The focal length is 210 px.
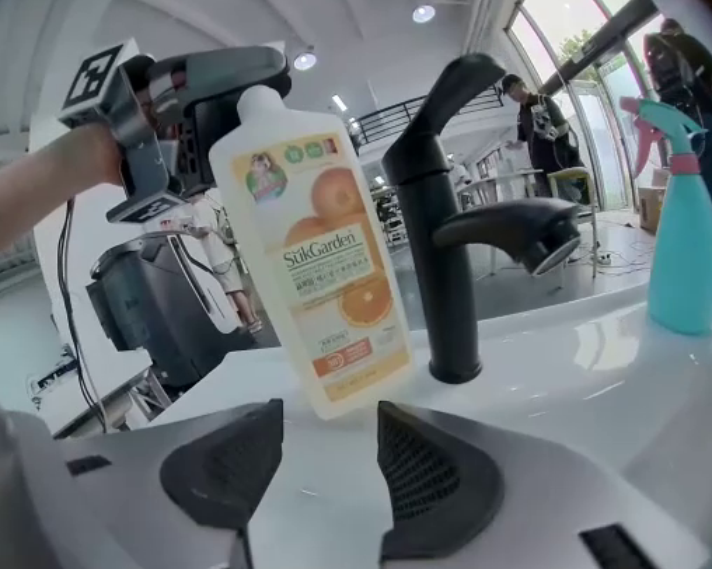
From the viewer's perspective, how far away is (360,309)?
14.9 cm

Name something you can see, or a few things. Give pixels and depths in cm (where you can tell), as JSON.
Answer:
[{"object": "orange-fruit label", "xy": [316, 254], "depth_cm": 13.5}, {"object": "black curved tap", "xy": [454, 219], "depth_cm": 11.2}, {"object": "white desk", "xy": [676, 387]}]

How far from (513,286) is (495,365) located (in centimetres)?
155.2

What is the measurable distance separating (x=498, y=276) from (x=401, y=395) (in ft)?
5.98

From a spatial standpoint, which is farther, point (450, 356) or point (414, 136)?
point (450, 356)

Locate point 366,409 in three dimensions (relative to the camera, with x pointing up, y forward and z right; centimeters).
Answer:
(-10.5, 16.1, 1.1)

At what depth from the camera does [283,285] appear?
0.13 m

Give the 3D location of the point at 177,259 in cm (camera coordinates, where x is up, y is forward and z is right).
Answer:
(17.4, 104.3, -109.8)

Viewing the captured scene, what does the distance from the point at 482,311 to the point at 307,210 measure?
133.4cm

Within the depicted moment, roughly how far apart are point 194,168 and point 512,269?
2104mm

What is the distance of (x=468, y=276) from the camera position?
0.14 m

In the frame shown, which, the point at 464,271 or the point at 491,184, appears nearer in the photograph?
the point at 464,271

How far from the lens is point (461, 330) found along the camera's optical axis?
0.15m

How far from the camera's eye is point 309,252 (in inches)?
5.25

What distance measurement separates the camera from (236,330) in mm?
1391

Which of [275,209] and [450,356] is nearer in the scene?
[275,209]

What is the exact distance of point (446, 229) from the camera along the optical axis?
119 millimetres

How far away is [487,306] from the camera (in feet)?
4.03
